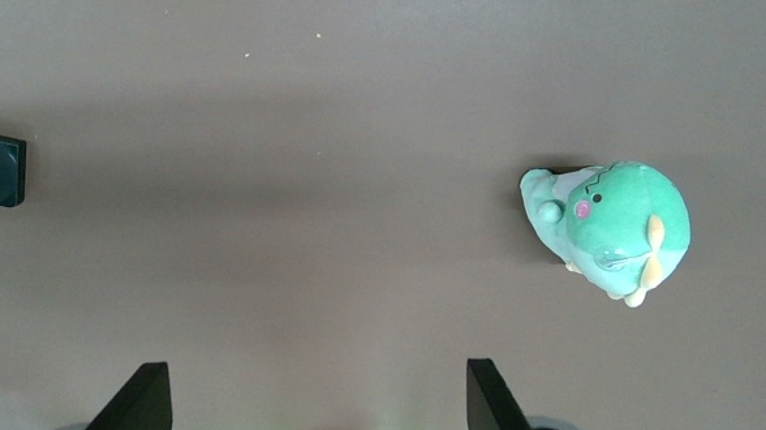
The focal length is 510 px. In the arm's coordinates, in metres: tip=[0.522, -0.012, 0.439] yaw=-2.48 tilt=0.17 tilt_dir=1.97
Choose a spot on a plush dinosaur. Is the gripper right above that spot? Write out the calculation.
Plush dinosaur: at (616, 223)
Spot straight below the gripper: (355, 133)
Offset right in the picture ≈ 0.232 m
Offset up in the picture ≈ -0.051 m
Picture right, in the arm's axes = (cos(yaw), sin(yaw)) = (cos(-2.48), sin(-2.48)) = (-0.789, -0.614)
Picture up, in the arm's axes = (-sin(yaw), cos(yaw)) = (0.614, -0.789)
Move = offset right × picture right + offset up × picture up = 0.232 × (-0.789, -0.614) + (-0.051) × (0.614, -0.789) = (-0.214, -0.102) m
New position = tip + move = (0.522, -0.012) + (-0.214, -0.102) = (0.308, -0.114) m
Distance to move = √((-0.214)² + (-0.102)²) = 0.237 m
Lined up (within 0.02 m)? 0.237 ≥ 0.02, so no
